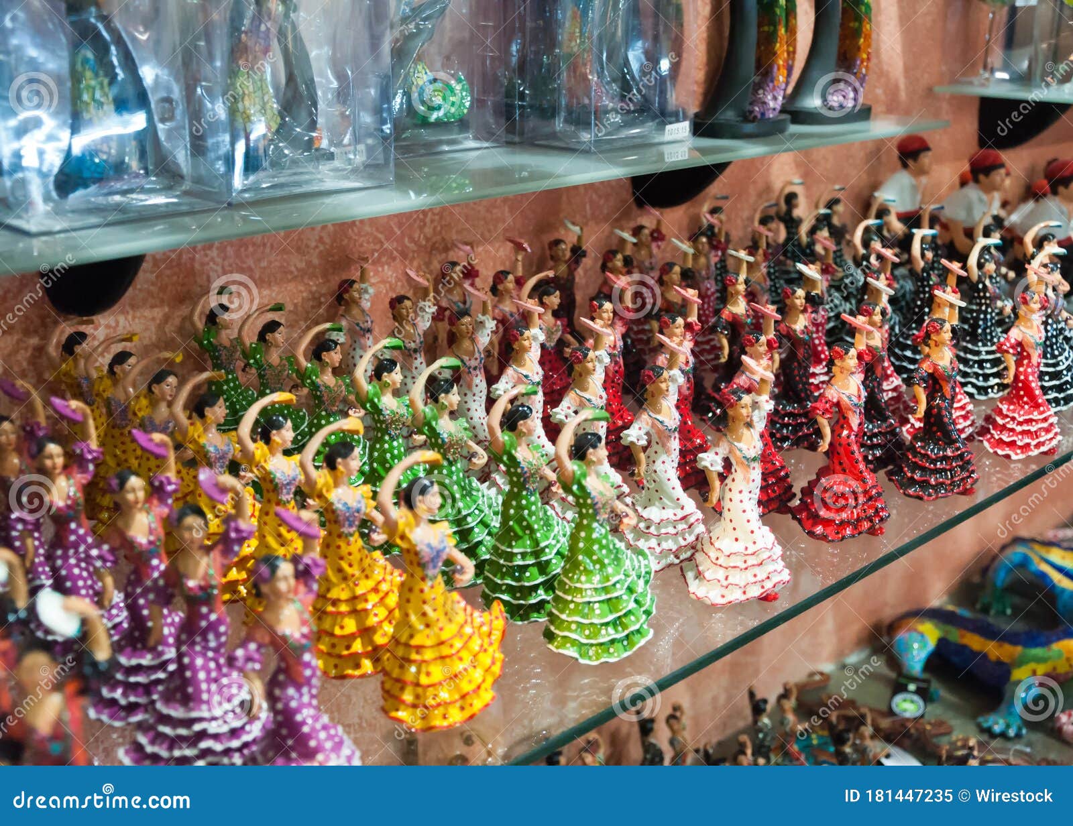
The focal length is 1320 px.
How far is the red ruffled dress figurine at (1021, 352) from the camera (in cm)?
76.2
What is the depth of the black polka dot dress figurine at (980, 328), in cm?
81.5
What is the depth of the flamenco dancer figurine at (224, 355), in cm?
61.3
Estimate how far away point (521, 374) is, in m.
0.653
